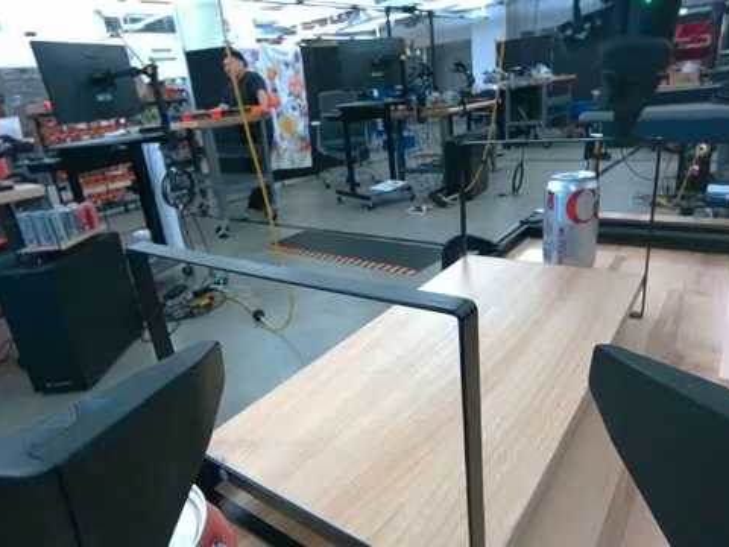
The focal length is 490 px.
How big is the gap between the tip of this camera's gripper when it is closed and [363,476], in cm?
18.9

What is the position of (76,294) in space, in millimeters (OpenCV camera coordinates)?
(-1289, 93, 2186)

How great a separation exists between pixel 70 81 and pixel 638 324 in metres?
2.81

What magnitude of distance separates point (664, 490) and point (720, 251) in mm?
682

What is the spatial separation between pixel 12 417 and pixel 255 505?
221.0cm

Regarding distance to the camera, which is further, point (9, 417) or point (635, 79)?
point (9, 417)

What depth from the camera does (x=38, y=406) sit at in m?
2.03

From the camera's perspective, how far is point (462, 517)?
242 millimetres

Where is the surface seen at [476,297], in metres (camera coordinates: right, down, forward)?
(0.112, 0.024, 0.495)

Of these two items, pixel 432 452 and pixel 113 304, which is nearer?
pixel 432 452

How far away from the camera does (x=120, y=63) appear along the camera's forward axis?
2.70m

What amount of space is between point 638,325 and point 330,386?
0.31m

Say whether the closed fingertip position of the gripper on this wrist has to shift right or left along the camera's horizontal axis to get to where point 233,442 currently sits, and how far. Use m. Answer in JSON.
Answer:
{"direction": "left", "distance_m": 0.096}

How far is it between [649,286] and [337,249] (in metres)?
2.74

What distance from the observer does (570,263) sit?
62.0 centimetres

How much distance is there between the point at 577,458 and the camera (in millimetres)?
318

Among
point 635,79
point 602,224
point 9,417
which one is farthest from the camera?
point 9,417

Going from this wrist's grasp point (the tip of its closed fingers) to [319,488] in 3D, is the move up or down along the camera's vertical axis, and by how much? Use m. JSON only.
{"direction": "down", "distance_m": 0.098}

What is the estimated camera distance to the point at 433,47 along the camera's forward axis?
427.0cm

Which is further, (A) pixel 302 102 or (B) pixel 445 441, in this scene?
(A) pixel 302 102

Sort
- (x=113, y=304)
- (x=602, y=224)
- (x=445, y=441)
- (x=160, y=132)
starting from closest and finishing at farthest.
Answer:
(x=445, y=441), (x=602, y=224), (x=113, y=304), (x=160, y=132)

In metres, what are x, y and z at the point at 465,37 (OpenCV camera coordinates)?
(0.886, -2.072, 4.318)

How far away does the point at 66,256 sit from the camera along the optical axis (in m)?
2.20

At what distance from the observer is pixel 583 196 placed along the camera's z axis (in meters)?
0.59

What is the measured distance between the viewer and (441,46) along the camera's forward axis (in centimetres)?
435.0

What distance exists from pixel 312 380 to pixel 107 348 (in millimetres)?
2340

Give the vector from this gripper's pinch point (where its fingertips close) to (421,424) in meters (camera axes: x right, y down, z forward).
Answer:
(0.026, 0.075, 0.199)
